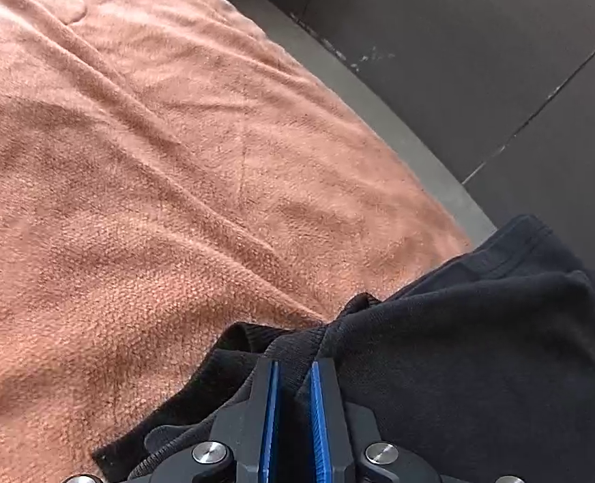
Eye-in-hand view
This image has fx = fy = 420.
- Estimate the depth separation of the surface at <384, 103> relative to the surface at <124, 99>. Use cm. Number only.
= 89.5
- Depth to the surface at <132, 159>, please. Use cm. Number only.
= 18.2
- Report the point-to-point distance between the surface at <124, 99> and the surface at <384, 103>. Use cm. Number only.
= 99.9
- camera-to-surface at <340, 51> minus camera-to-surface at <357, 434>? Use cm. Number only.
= 102.7
